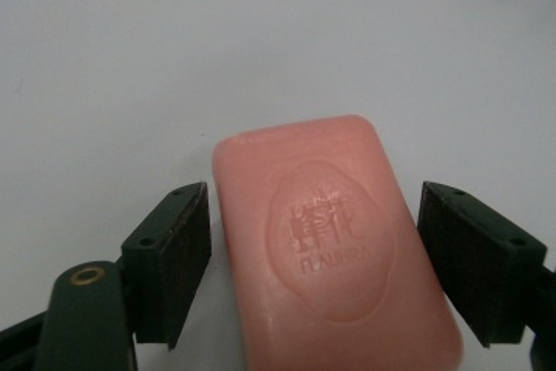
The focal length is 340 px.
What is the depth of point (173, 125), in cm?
13.4
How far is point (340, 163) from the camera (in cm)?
9.7
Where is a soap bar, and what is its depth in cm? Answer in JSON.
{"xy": [342, 305], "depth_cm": 8.1}
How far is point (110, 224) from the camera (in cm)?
11.6
